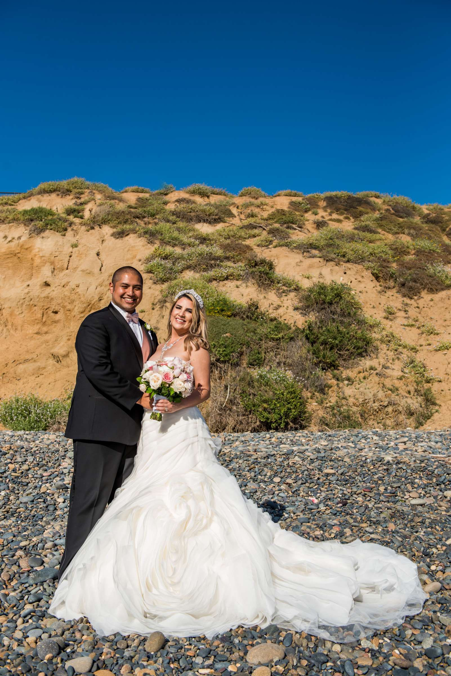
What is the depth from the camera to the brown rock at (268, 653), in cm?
291.2
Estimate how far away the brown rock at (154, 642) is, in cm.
298.4
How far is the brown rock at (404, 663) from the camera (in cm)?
283.0
